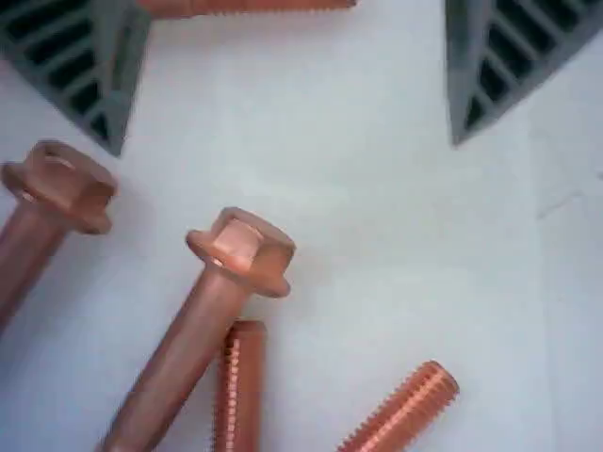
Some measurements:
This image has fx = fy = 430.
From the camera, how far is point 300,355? About 16.8cm
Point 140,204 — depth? About 16.9cm
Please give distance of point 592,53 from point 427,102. About 6.6cm
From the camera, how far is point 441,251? About 16.6cm
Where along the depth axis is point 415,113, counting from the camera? About 16.6cm
